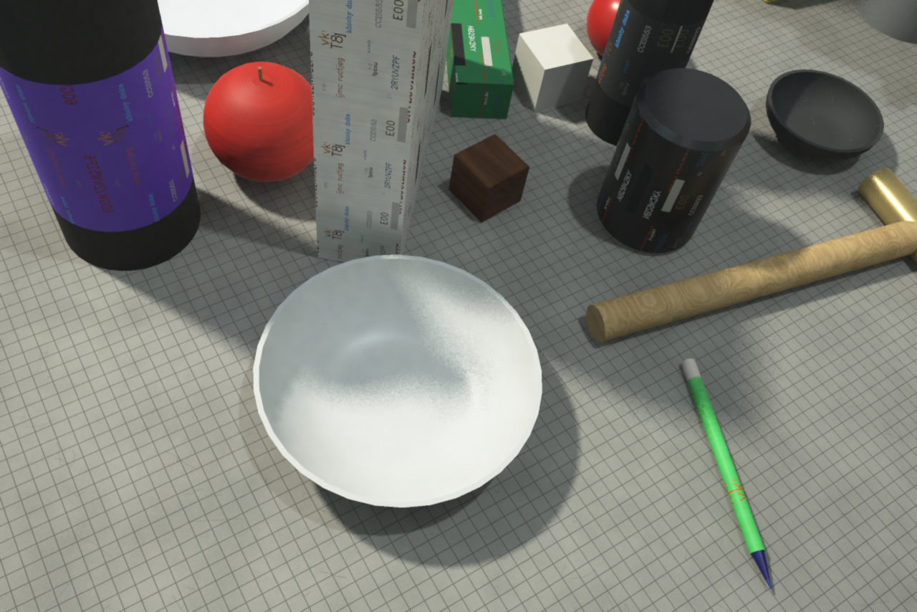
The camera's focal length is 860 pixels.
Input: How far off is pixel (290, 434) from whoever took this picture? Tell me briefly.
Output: I'd say 47.5 centimeters.
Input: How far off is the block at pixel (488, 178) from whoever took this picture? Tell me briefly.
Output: I'd say 58.1 centimeters.
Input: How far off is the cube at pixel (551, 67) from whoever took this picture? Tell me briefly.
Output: I'd say 64.5 centimeters.
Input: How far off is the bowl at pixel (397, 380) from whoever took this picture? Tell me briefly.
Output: I'd say 52.4 centimeters.
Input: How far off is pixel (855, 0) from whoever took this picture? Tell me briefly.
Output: I'd say 81.5 centimeters.
